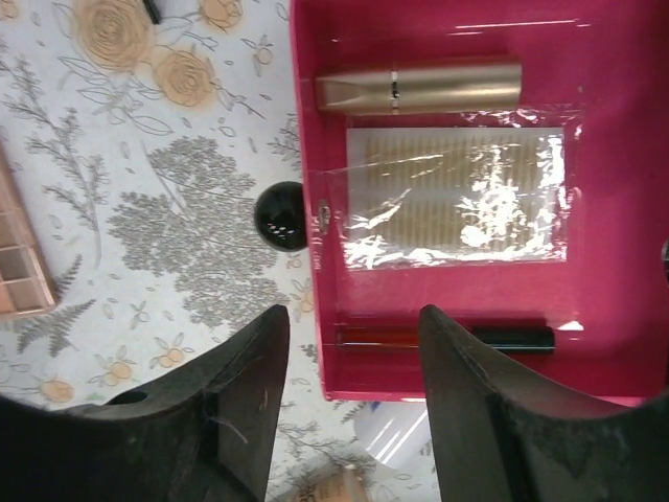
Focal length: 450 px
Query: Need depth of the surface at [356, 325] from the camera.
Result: It's roughly 0.231 metres from the lens.
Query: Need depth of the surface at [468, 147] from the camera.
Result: It's roughly 0.197 metres from the lens.
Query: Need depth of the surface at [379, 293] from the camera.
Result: It's roughly 0.226 metres from the lens.
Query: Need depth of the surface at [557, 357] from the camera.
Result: It's roughly 0.216 metres from the lens.
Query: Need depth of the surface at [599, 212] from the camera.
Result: It's roughly 0.195 metres from the lens.
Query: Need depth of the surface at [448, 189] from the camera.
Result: It's roughly 0.204 metres from the lens.
